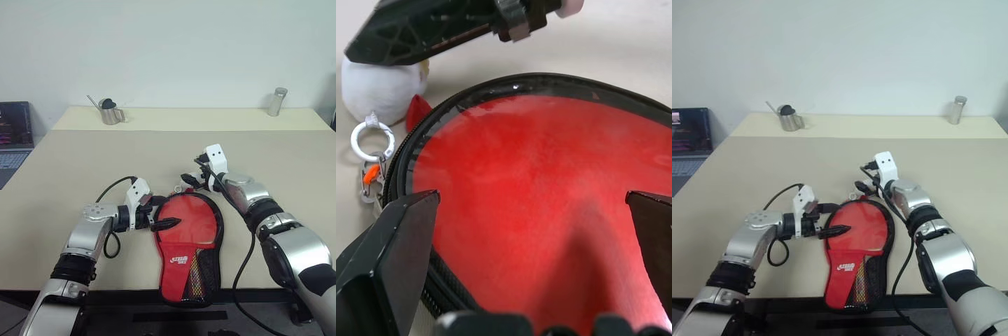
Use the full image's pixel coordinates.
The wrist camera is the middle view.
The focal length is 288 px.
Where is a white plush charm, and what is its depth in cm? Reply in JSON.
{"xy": [379, 91], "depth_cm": 15.3}
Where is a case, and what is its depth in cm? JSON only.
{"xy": [569, 196], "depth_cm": 13.2}
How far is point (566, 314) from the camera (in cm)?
10.3
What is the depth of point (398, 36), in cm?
13.5
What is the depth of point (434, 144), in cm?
13.7
